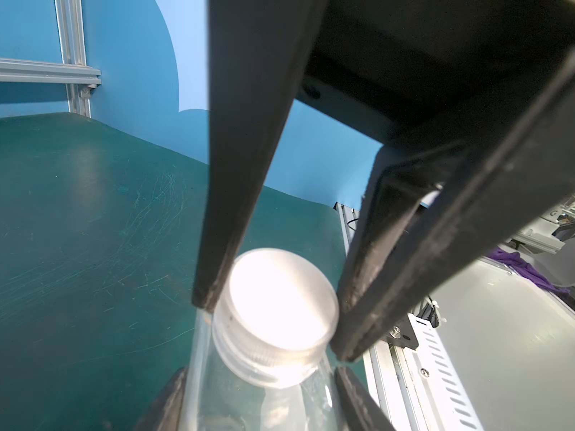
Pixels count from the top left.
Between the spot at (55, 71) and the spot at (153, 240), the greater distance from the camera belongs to the spot at (55, 71).
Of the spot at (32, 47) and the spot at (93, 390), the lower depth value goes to the spot at (93, 390).
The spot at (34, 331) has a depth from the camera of 170 millimeters.
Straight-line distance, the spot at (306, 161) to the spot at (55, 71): 537 millimeters.
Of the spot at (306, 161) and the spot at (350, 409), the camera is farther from the spot at (306, 161).
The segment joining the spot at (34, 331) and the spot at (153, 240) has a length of 139 millimeters.
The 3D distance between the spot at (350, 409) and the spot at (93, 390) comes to 190 millimeters.
